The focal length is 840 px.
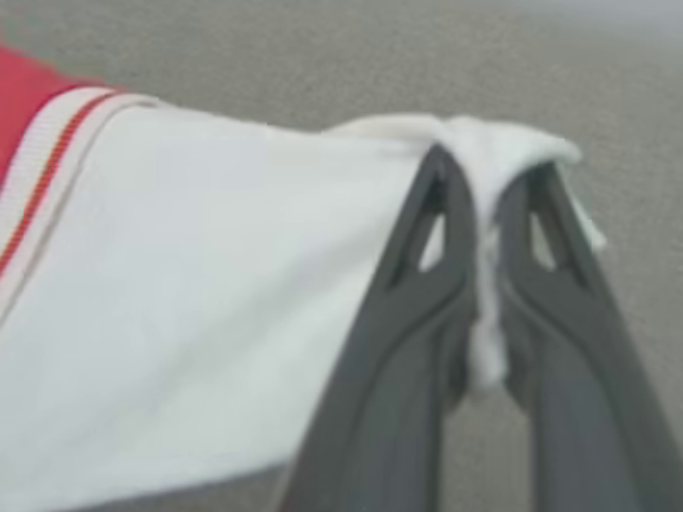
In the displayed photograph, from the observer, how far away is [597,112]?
417 millimetres

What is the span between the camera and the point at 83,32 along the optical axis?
0.450 meters

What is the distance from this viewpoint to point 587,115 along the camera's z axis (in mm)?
415

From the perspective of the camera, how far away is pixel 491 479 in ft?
0.997

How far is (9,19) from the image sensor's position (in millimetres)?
459

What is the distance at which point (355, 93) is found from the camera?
1.382 feet
